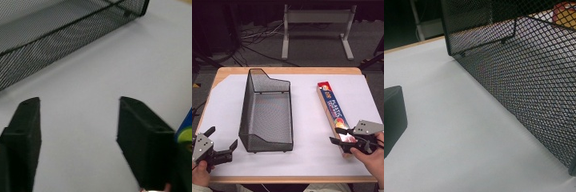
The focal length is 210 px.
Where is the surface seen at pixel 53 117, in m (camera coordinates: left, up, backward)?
(0.049, -0.025, -0.238)

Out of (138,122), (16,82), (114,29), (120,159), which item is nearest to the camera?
(138,122)

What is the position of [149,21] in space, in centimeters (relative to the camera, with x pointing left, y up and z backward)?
(-9.2, 13.0, -39.1)

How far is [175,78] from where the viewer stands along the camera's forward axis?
0.977ft

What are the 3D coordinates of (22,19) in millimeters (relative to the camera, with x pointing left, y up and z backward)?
(135, 141, -374)

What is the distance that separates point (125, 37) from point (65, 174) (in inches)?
9.58

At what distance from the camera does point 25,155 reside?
2.71 inches

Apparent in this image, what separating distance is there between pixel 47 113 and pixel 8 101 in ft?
0.17

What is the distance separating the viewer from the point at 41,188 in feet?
0.61

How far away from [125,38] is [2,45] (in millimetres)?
198

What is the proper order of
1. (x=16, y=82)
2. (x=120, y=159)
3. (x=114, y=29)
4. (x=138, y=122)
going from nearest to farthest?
(x=138, y=122)
(x=120, y=159)
(x=16, y=82)
(x=114, y=29)

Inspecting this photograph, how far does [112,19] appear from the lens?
1.046ft

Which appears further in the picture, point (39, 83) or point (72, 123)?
point (39, 83)

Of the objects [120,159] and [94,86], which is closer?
[120,159]

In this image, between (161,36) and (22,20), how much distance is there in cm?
24.1

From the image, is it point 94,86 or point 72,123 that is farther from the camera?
point 94,86

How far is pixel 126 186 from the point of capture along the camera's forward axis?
0.20 metres

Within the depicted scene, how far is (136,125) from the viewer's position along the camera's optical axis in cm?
8.4

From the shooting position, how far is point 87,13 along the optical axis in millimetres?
401

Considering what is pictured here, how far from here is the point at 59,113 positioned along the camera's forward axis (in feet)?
0.80

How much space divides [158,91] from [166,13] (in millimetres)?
208

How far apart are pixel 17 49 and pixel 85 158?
13.5 cm

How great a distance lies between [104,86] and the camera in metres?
0.28
